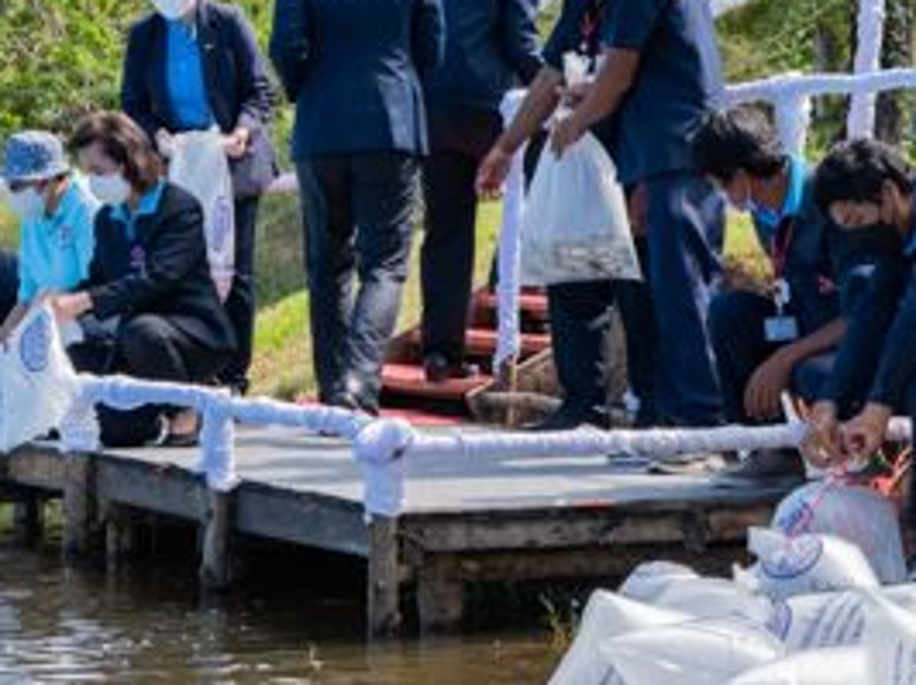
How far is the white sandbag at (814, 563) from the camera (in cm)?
864.1
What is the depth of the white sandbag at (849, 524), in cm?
911.7
